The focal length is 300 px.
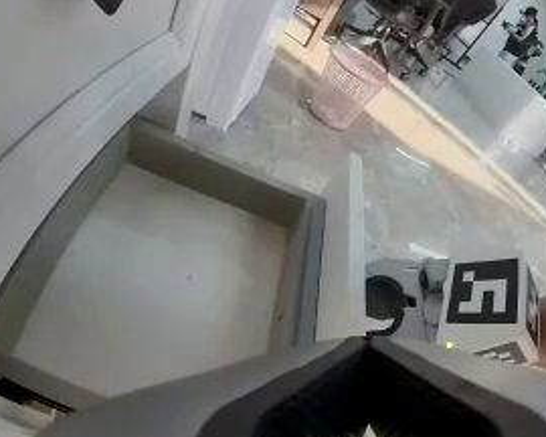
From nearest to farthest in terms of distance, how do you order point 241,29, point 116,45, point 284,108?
point 116,45 < point 241,29 < point 284,108

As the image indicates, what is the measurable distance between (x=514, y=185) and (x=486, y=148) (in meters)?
0.413

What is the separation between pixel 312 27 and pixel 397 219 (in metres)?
1.619

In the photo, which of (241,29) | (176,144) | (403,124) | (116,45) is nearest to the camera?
(116,45)

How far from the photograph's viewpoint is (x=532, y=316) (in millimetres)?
163

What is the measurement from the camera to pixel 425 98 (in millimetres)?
2139

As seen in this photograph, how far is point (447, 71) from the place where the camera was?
3.427 m

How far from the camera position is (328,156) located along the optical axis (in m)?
1.099

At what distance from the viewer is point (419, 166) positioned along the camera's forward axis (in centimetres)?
134.7

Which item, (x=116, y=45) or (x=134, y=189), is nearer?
(x=116, y=45)

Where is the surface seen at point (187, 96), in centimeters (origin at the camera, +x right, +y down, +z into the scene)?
(-9.7, -12.9, 32.6)

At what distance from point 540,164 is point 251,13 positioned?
3.863 meters

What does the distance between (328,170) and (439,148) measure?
996 mm

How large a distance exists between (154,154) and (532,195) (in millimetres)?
2729

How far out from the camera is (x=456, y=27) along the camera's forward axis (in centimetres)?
203.2

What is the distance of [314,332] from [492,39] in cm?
589.3

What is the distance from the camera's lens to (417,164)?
135.2cm

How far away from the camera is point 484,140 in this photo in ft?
7.163

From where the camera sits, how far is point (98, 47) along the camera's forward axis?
144 mm

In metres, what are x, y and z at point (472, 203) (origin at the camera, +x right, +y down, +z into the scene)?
(1.014, -0.065, 1.356)

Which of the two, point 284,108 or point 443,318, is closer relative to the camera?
point 443,318

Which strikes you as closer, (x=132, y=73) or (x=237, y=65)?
(x=132, y=73)

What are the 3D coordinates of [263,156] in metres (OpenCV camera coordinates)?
(-0.032, -0.191, 0.963)
